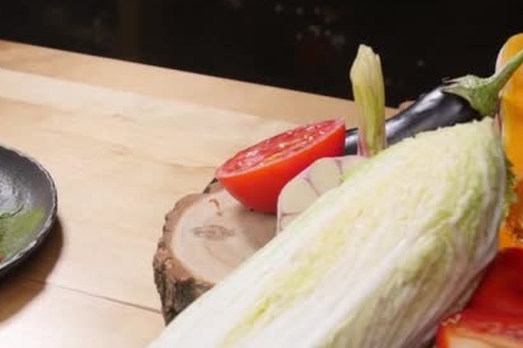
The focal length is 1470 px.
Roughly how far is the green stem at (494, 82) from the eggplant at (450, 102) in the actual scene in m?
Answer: 0.041 meters
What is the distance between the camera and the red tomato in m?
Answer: 0.864 meters
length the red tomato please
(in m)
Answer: 0.079 meters
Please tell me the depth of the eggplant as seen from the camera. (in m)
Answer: 0.906 meters
